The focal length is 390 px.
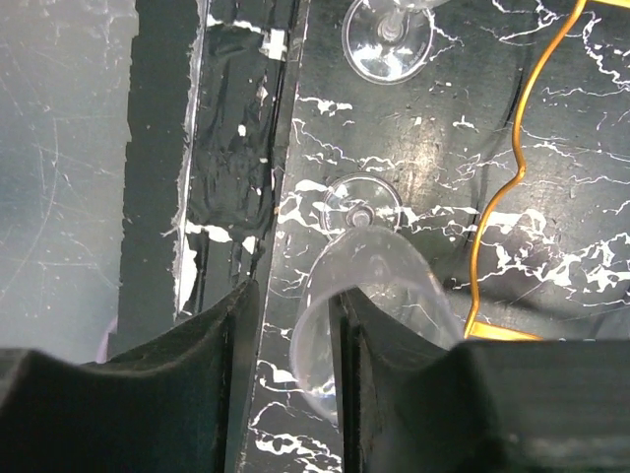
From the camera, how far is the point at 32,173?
0.332 metres

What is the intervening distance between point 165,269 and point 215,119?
137 millimetres

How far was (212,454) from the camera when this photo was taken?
80 millimetres

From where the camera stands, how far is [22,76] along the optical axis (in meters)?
0.313

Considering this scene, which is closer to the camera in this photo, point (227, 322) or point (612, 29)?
point (227, 322)

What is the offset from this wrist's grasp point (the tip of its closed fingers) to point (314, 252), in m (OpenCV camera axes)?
(0.007, -0.006, 0.180)

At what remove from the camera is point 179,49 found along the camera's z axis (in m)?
0.298

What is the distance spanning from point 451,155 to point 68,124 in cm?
31.4

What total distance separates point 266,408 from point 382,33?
340 mm

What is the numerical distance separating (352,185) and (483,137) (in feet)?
0.351

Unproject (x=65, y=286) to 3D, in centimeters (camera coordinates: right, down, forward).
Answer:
(-23.2, 4.3, 35.5)

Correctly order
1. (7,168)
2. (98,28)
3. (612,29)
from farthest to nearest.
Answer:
(7,168), (98,28), (612,29)

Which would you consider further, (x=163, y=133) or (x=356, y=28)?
(x=163, y=133)

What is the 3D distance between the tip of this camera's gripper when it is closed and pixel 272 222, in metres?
0.183

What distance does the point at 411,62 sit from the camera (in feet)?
0.945

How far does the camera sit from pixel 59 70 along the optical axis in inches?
12.17

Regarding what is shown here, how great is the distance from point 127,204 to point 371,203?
20.8 cm

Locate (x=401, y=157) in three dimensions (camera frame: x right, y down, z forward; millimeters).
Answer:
(67, -65, 305)

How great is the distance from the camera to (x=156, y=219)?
33.2cm

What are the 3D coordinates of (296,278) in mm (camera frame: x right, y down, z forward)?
(-16, 33, 336)

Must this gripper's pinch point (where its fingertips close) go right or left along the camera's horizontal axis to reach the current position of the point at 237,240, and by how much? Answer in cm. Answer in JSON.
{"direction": "left", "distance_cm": 5.9}

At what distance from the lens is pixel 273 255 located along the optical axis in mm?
333

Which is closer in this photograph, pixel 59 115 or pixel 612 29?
pixel 612 29

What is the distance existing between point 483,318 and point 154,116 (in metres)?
0.324

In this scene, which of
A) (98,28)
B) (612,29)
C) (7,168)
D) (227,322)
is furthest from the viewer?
(7,168)

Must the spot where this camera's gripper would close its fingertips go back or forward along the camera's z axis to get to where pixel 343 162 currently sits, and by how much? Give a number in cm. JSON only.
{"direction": "forward", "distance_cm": 16.0}

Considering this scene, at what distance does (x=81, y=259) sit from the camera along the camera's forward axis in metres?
0.347
